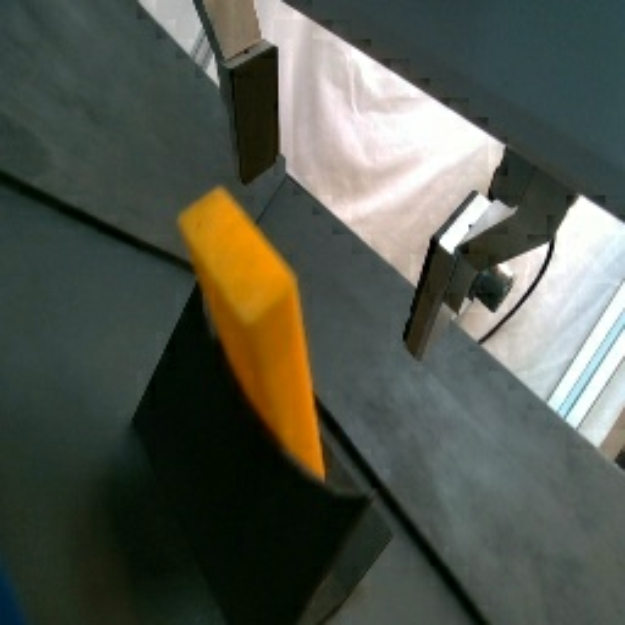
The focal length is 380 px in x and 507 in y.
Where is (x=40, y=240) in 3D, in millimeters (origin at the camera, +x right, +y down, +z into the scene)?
(-197, -42, 281)

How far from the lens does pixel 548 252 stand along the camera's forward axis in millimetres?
491

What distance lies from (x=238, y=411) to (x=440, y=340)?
345mm

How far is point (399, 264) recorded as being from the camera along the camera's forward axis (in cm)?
60.6

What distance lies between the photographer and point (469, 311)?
570 mm

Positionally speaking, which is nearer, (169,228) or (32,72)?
(32,72)

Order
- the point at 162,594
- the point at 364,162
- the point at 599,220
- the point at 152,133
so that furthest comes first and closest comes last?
1. the point at 364,162
2. the point at 599,220
3. the point at 152,133
4. the point at 162,594

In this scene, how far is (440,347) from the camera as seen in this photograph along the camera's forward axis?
1.486 feet

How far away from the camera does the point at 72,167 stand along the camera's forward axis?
1.125 feet

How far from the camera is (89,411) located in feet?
0.632

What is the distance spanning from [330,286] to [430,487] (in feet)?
0.732

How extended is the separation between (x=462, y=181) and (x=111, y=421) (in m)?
0.560

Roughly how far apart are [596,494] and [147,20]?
1.957ft

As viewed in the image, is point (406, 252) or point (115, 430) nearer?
point (115, 430)

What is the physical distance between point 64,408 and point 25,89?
24.8cm

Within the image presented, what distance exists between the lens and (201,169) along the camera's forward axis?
1.575 ft

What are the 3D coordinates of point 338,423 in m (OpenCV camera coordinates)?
(0.034, 0.083, 0.391)

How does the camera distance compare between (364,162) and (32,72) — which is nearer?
(32,72)

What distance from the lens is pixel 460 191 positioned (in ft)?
1.938

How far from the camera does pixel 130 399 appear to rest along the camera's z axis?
22.1cm

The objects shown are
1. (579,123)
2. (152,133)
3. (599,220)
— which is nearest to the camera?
(579,123)

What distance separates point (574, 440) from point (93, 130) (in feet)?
1.760

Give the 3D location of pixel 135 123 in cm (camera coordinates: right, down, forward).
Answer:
(-18.0, -15.3, 40.3)
